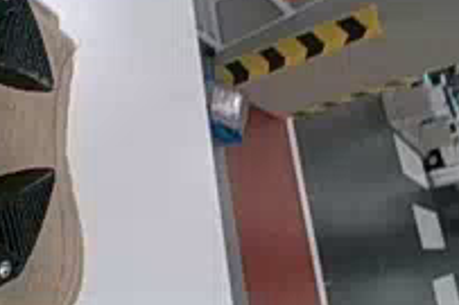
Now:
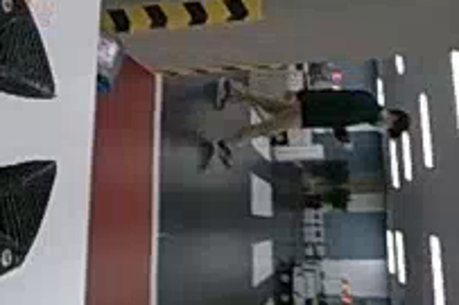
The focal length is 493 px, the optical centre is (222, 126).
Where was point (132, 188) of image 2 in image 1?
[286, 239]
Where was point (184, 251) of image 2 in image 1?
[354, 300]
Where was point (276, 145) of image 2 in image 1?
[432, 169]
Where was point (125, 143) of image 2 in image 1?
[269, 193]
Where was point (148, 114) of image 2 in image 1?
[286, 160]
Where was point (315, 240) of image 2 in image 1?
out of view
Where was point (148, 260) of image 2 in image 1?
out of view
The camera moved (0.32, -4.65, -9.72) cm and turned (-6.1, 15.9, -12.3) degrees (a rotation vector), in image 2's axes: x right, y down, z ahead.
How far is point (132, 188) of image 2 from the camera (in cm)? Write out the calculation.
Match in image 1: (286, 239)
Lens distortion: small
Without the rotation = (286, 239) rotated by (6.1, -15.9, 12.3) degrees = (129, 182)
Shift in y = 182 − 188 = -6 px, too small to triangulate
Depth by eye ≈ 285.4 cm
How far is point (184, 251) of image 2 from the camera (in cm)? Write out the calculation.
Match in image 1: (354, 300)
Lens distortion: small
Without the rotation = (354, 300) rotated by (6.1, -15.9, 12.3) degrees = (181, 248)
Shift in x = 181 − 184 = -3 px, too small to triangulate
Depth by eye ≈ 369.3 cm
